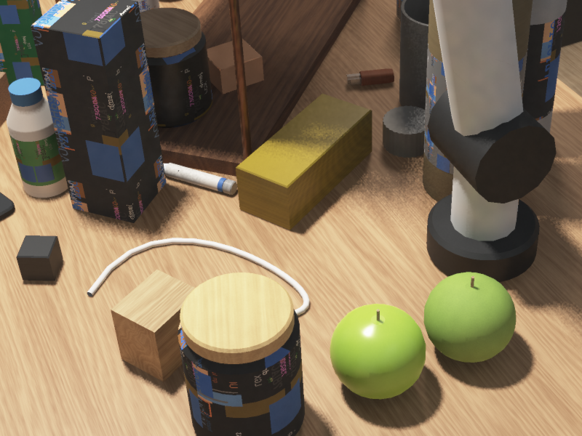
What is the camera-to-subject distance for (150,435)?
829 mm

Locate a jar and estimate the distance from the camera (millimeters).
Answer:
(242, 357), 737 millimeters

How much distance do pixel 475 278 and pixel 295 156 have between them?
0.783ft

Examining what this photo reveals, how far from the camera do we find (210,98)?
1.133 metres

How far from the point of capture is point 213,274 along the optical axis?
968 mm

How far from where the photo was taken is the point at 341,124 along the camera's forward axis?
41.23 inches

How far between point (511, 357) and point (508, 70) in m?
0.233

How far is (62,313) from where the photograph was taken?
0.939 metres

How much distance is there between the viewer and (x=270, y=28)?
1.269 m

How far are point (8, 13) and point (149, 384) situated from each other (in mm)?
506

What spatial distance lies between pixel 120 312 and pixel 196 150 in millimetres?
278

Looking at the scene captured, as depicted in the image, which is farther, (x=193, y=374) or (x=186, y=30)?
(x=186, y=30)

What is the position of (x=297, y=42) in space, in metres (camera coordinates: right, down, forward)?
(0.007, -0.204, 1.242)

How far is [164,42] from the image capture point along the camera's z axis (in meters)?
1.059

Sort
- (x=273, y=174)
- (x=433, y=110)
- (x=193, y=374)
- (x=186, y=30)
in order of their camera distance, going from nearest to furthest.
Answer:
(x=193, y=374) → (x=433, y=110) → (x=273, y=174) → (x=186, y=30)

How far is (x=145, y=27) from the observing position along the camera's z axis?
3.558 feet

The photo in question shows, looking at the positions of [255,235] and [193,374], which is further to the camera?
[255,235]

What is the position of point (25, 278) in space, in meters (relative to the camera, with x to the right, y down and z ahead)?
(-0.241, 0.055, 0.971)
